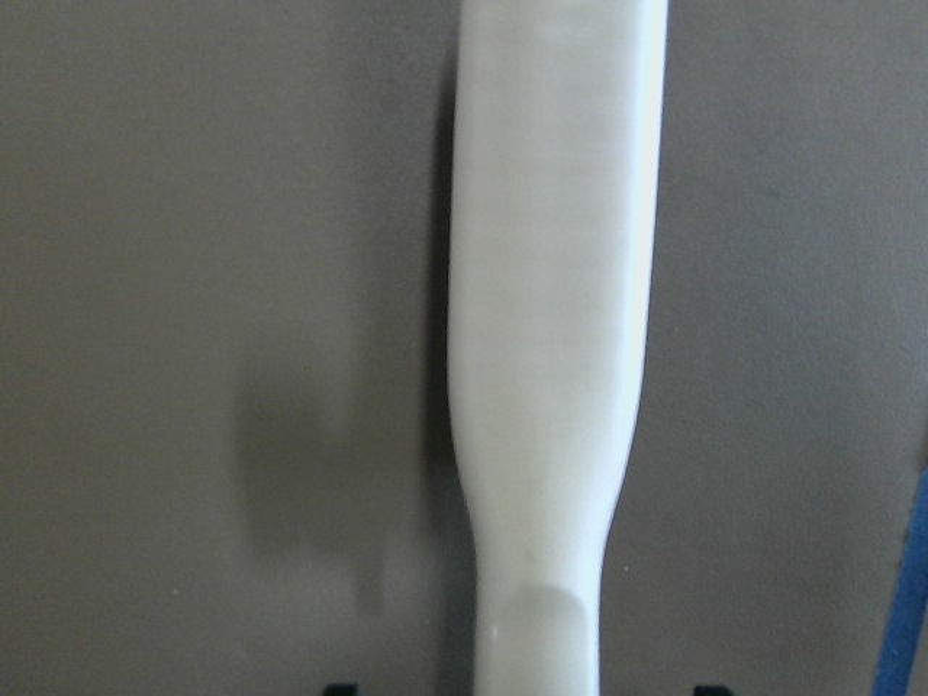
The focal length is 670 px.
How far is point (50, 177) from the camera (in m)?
0.182
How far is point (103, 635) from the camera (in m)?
0.189
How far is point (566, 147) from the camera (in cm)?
14.5
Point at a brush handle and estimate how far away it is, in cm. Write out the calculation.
Pixel: (558, 76)
Edge pixels: (450, 341), (643, 352)
Span in the image = √((643 - 450)² + (352 - 341)²) = 193 px
Real span ≈ 4.4 cm
Distance from the camera = focal length · real span / span in the image = 670 · 4.4 / 193 = 15.3 cm
